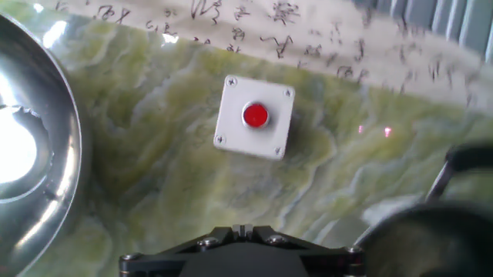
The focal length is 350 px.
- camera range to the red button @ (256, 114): 34.1 cm.
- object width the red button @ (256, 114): 2.5 cm.
